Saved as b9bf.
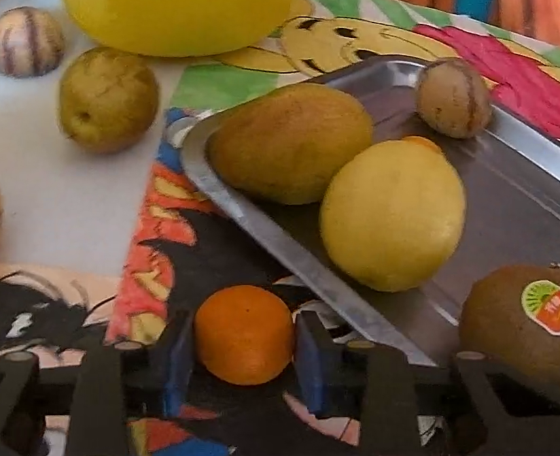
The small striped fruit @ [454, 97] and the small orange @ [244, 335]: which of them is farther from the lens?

The small striped fruit.

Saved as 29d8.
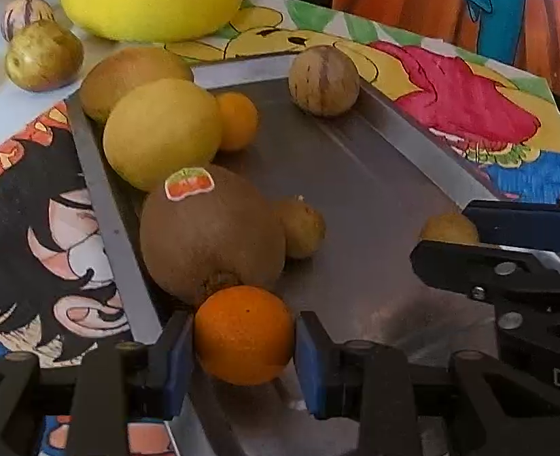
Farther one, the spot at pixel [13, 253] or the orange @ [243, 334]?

The spot at pixel [13, 253].

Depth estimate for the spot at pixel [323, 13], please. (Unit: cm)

51.2 cm.

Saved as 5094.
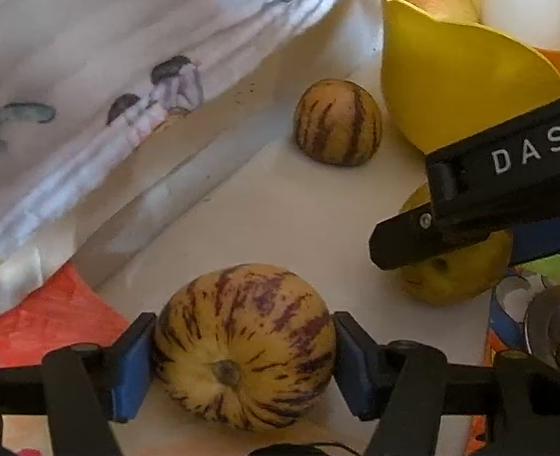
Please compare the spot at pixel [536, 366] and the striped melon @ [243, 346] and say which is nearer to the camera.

The spot at pixel [536, 366].

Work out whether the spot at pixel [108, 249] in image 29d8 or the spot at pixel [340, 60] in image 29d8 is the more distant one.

The spot at pixel [340, 60] in image 29d8.

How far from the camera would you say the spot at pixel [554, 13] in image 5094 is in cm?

22.2 cm.

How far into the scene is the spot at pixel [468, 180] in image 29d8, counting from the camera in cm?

27.2 cm.

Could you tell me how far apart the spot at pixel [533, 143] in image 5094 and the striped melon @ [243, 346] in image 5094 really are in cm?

8.8 cm.

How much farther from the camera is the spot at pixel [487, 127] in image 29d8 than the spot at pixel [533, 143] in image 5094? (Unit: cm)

24.5 cm.

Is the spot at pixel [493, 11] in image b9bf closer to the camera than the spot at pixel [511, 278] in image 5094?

No.

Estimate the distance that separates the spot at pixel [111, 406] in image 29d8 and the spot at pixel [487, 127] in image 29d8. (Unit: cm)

35.1 cm.

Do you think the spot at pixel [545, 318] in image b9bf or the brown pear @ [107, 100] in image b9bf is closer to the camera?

The spot at pixel [545, 318] in image b9bf.

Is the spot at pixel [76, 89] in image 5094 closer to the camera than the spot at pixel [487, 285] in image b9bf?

Yes.

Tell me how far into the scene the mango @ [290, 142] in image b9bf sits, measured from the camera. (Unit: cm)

20.2 cm.

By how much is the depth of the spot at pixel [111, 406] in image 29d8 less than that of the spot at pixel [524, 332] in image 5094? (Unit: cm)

11.6 cm.

